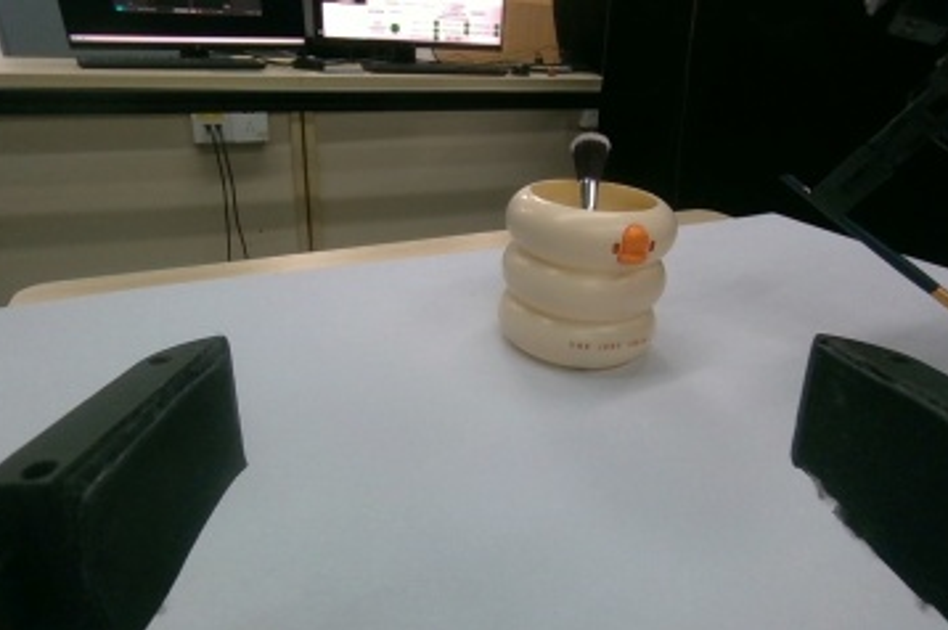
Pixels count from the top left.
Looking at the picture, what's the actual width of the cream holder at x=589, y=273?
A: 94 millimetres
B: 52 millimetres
A
